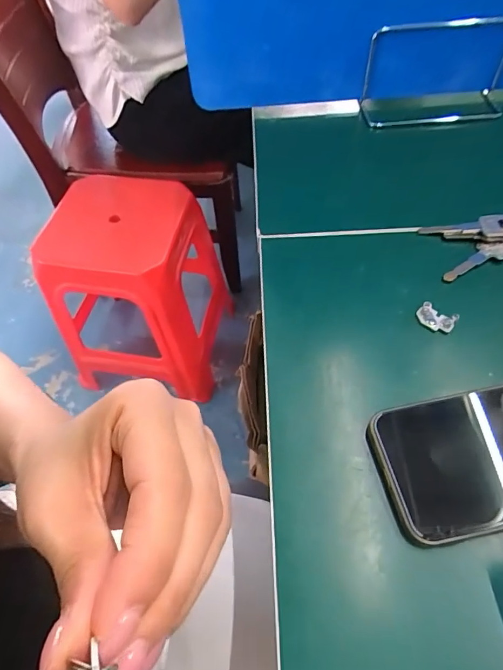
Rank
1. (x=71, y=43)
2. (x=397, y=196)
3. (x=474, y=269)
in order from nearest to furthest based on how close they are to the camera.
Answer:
(x=474, y=269)
(x=397, y=196)
(x=71, y=43)

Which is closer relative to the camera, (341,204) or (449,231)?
(449,231)

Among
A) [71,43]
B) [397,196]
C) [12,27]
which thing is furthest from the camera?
[12,27]

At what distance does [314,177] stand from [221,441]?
66.8 centimetres

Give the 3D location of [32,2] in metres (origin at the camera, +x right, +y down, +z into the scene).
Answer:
(-0.510, -0.773, 0.968)

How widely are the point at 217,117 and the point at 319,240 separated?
54.8cm

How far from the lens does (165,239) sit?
2.541ft

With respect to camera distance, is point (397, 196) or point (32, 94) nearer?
point (397, 196)

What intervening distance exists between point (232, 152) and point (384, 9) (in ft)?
1.480

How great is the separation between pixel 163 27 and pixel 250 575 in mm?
956

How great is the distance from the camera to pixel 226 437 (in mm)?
1034

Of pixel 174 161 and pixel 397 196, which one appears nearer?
pixel 397 196

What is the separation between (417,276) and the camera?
34.2 cm

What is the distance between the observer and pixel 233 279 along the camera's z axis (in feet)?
4.067

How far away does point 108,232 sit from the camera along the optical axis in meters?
0.818

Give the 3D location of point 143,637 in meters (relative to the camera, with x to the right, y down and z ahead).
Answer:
(-0.028, 0.080, 0.110)

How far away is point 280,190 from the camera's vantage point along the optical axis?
59.9cm

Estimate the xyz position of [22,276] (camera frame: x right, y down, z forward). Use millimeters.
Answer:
(-764, -196, 1393)

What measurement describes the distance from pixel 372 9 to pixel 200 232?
668 mm

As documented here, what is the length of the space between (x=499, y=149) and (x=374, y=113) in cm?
16.3

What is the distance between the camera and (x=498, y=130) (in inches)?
19.32

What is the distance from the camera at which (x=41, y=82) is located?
3.513ft

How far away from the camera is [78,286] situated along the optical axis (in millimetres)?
792
